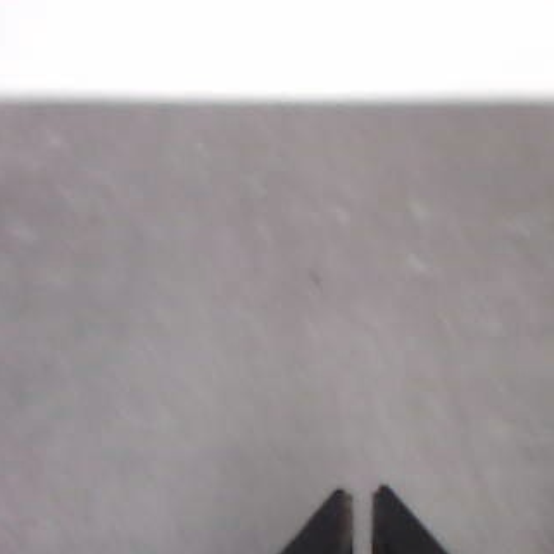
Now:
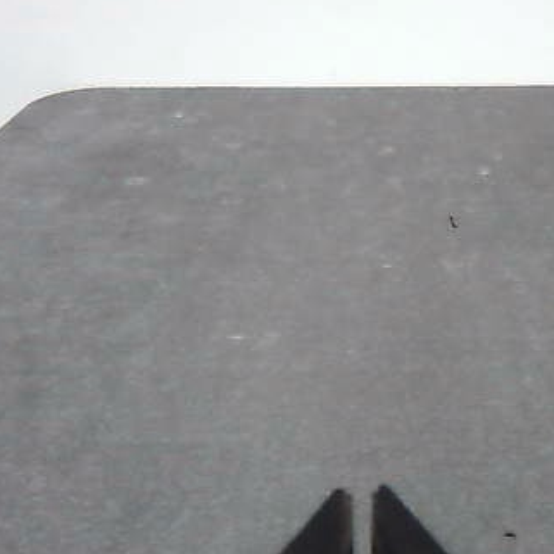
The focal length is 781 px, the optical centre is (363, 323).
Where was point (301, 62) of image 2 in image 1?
[170, 78]
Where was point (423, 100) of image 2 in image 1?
[289, 120]
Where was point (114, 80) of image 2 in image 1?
out of view
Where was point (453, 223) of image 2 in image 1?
[316, 279]
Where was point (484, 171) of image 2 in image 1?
[342, 214]
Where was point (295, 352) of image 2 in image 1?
[187, 433]
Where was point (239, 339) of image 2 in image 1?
[137, 421]
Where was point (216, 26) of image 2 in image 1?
[83, 44]
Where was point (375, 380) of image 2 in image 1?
[254, 459]
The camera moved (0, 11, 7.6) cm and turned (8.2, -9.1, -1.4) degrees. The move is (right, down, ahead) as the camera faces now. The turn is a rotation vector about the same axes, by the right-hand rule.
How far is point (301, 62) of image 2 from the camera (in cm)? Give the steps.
In image 1: (170, 78)
Lens distortion: small
Corrected for the turn = (170, 78) rotated by (-8.2, 9.1, 1.4) degrees = (306, 198)
Parallax in y = 198 - 62 = 136 px
Pixels from centre = 198 - 323 = -125 px
Depth = (focal length * move down - pixels from centre * move ahead) / parallax = (781 * 11 - (-125) * 7.6) / 136 = (8591 - (-950)) / 136 = 9541 / 136 = 70.2 cm
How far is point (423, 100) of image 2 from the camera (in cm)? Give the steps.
In image 1: (289, 120)
Lens distortion: small
Corrected for the turn = (289, 120) rotated by (-8.2, 9.1, 1.4) degrees = (417, 236)
Parallax in y = 236 - 100 = 136 px
Pixels from centre = 236 - 323 = -87 px
Depth = (focal length * move down - pixels from centre * move ahead) / parallax = (781 * 11 - (-87) * 7.6) / 136 = (8591 - (-661.2)) / 136 = 9252.2 / 136 = 68.0 cm
